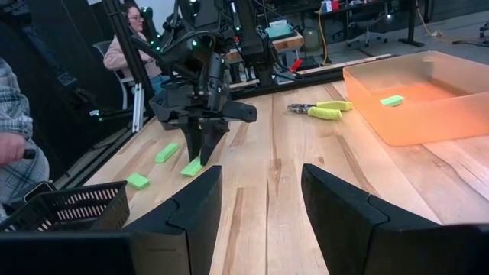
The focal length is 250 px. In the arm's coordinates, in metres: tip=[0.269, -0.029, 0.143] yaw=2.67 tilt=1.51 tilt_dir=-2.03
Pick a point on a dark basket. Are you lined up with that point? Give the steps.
Dark basket: pixel (90, 207)
Where the gripper would land, going straight down: below the picture
Error right in the picture ≈ -0.274 m
Error up in the picture ≈ 0.199 m
Picture right, in the arm's axes = (cos(yaw), sin(yaw)) = (cos(2.67), sin(2.67)) = (-0.891, 0.454)
Picture up, in the arm's axes = (-sin(yaw), cos(yaw)) = (-0.454, -0.891)
Move = error right · picture right + error up · picture up = -0.274 · (-0.891, 0.454) + 0.199 · (-0.454, -0.891) = (0.154, -0.302) m
Target = tip + move = (0.269, -0.029) + (0.154, -0.302) = (0.423, -0.331) m
Length of the move = √(0.154² + (-0.302)²) = 0.339 m
Lined up (within 0.02 m)? 0.339 ≥ 0.02, so no
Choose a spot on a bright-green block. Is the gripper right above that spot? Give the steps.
Bright-green block: pixel (191, 170)
Where the gripper would land, going straight down: below the picture
Error right in the picture ≈ -0.139 m
Error up in the picture ≈ 0.276 m
Picture right, in the arm's axes = (cos(yaw), sin(yaw)) = (cos(2.67), sin(2.67)) = (-0.891, 0.454)
Picture up, in the arm's axes = (-sin(yaw), cos(yaw)) = (-0.454, -0.891)
Move = error right · picture right + error up · picture up = -0.139 · (-0.891, 0.454) + 0.276 · (-0.454, -0.891) = (-0.001, -0.309) m
Target = tip + move = (0.269, -0.029) + (-0.001, -0.309) = (0.268, -0.338) m
Length of the move = √((-0.001)² + (-0.309)²) = 0.309 m
Lined up (within 0.02 m)? 0.309 ≥ 0.02, so no
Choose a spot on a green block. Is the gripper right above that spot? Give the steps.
Green block: pixel (170, 149)
Where the gripper would land, going straight down: below the picture
Error right in the picture ≈ -0.203 m
Error up in the picture ≈ 0.376 m
Picture right, in the arm's axes = (cos(yaw), sin(yaw)) = (cos(2.67), sin(2.67)) = (-0.891, 0.454)
Picture up, in the arm's axes = (-sin(yaw), cos(yaw)) = (-0.454, -0.891)
Move = error right · picture right + error up · picture up = -0.203 · (-0.891, 0.454) + 0.376 · (-0.454, -0.891) = (0.010, -0.427) m
Target = tip + move = (0.269, -0.029) + (0.010, -0.427) = (0.279, -0.456) m
Length of the move = √(0.010² + (-0.427)²) = 0.427 m
Lined up (within 0.02 m)? 0.427 ≥ 0.02, so no
